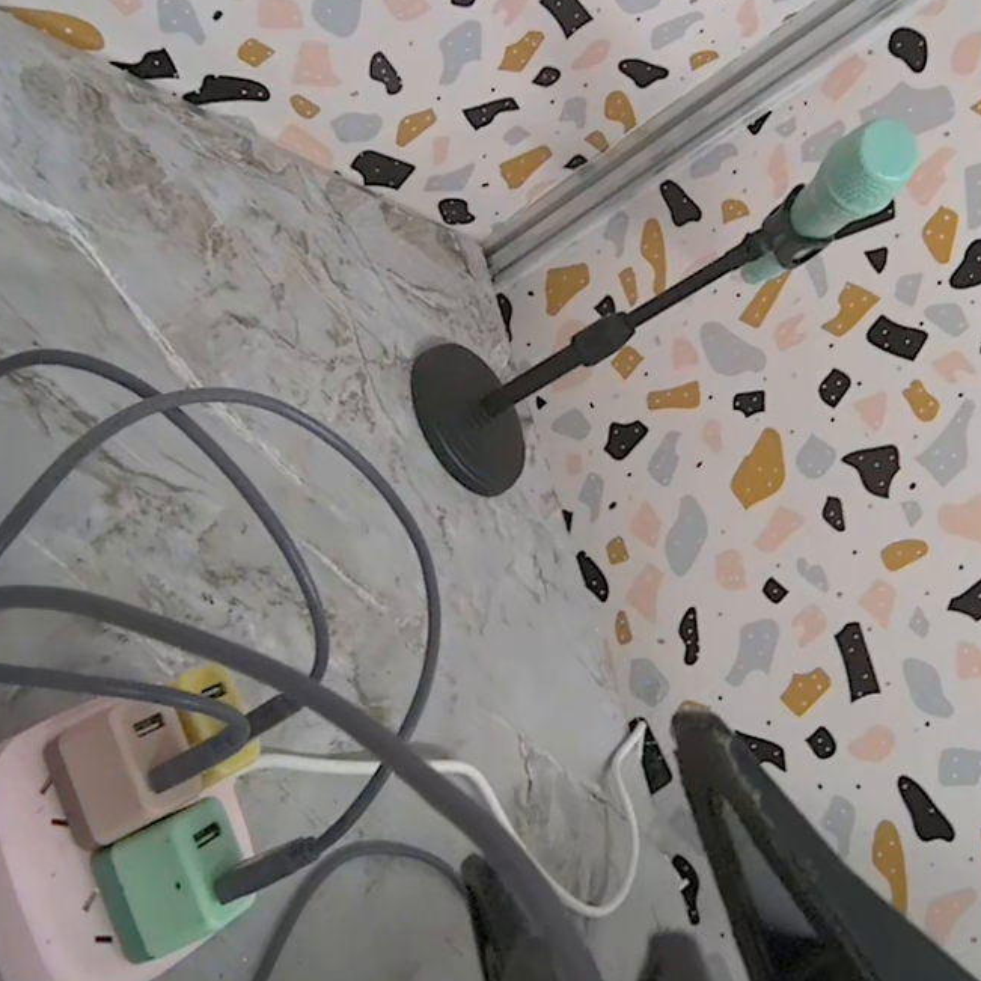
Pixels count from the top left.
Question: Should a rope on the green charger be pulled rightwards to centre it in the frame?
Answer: yes

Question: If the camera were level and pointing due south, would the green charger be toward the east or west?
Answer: east

